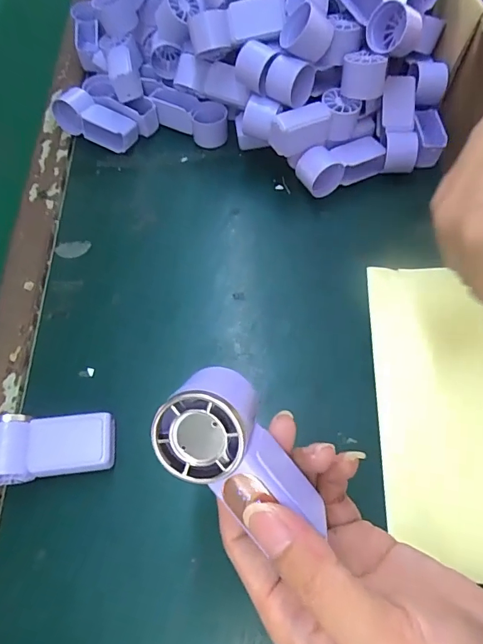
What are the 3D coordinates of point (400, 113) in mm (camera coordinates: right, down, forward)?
(167, -218, 460)

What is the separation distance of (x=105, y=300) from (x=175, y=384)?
104mm

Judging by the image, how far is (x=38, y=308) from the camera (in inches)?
15.63

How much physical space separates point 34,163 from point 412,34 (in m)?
0.40

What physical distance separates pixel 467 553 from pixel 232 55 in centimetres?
47.9

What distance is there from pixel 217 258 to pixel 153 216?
8.5 centimetres

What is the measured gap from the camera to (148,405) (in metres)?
0.35

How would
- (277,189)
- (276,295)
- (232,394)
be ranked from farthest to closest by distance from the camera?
(277,189) > (276,295) > (232,394)

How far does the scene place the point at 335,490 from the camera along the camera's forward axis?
23.3cm

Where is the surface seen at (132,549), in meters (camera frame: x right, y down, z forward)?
(-0.076, 0.159, 0.306)

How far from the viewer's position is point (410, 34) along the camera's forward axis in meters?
0.38

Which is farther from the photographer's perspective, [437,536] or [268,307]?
[268,307]

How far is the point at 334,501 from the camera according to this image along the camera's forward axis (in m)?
0.23

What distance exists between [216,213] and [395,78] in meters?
0.22

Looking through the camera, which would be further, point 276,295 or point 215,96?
point 215,96

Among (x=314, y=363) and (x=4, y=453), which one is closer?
(x=4, y=453)

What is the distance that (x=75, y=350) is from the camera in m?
0.38

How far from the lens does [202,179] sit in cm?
46.8

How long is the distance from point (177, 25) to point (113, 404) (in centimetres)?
38.4

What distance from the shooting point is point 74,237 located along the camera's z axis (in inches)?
17.11

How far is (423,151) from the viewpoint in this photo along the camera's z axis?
43.9cm

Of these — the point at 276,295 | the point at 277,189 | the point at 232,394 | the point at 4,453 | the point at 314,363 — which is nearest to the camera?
the point at 232,394

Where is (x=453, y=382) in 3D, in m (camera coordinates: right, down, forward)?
(0.179, 0.051, 0.372)
